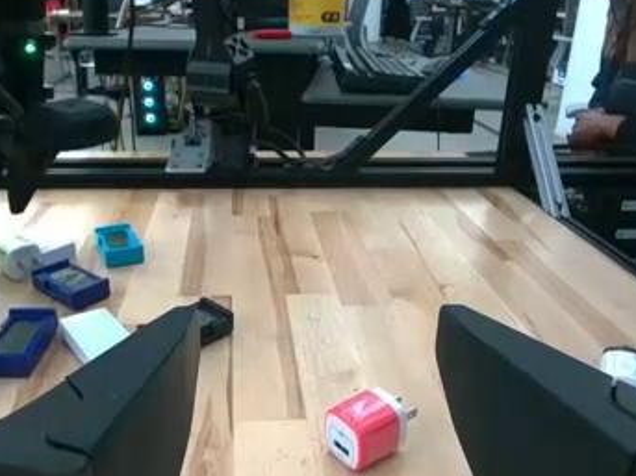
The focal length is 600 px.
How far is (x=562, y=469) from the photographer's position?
73 millimetres

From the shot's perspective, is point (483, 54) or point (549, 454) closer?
point (549, 454)

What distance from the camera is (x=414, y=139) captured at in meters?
1.046

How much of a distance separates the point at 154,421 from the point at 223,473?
10.18 inches

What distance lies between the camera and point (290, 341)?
43.7 cm

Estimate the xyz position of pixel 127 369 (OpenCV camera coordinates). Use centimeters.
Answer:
(-2.5, 1.7, 7.6)

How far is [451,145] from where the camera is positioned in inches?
40.93

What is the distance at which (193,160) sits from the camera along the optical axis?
77.7 cm

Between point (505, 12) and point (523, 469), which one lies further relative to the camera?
point (505, 12)

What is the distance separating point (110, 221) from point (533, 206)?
493 mm

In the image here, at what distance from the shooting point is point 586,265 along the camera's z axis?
0.590 m

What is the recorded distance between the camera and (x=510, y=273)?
56.7cm

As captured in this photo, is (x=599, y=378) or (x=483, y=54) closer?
(x=599, y=378)

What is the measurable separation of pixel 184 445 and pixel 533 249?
578mm

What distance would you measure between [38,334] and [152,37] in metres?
0.739

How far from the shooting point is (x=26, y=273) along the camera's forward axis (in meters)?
0.494

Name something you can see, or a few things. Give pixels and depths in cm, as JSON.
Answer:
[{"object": "red-and-white plug cube", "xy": [364, 428], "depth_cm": 31.2}]

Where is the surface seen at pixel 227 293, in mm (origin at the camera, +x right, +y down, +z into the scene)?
(-77, 46, 500)
